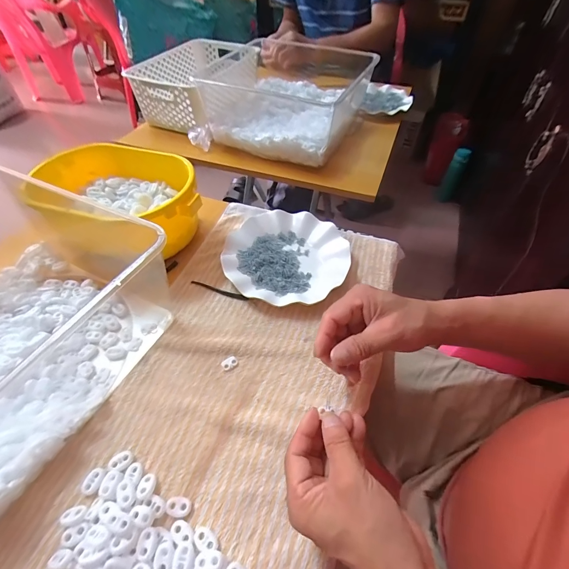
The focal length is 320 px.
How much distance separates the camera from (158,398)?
14.00 inches

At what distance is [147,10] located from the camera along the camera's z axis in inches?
44.94

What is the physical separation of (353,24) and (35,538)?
4.923 ft

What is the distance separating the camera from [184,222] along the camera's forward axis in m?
0.447

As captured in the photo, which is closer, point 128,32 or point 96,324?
point 96,324

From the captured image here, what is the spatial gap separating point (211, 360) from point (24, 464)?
0.607ft

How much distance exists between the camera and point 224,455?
319mm

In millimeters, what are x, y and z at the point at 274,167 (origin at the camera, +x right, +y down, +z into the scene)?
(-21, -243, 660)

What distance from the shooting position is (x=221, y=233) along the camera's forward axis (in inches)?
20.47

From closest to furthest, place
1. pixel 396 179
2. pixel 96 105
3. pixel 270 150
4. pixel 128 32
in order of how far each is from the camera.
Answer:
pixel 270 150
pixel 128 32
pixel 396 179
pixel 96 105

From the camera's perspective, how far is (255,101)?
0.755 m

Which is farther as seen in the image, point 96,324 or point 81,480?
point 96,324

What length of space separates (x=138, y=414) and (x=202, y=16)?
1.481 metres

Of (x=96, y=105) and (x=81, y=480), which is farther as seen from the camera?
(x=96, y=105)

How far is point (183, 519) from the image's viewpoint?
0.924 ft

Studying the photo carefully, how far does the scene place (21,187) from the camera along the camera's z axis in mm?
396

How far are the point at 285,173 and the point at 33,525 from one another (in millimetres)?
616

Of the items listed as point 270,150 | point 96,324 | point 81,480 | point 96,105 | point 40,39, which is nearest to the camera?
point 81,480

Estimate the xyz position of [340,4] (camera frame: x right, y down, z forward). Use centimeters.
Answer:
(18.2, -91.7, 104.4)

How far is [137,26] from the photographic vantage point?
1173 millimetres

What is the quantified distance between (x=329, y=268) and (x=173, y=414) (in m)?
0.270

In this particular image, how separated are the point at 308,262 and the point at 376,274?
10.2 centimetres

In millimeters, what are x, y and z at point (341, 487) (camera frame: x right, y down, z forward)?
(41, 147, 232)
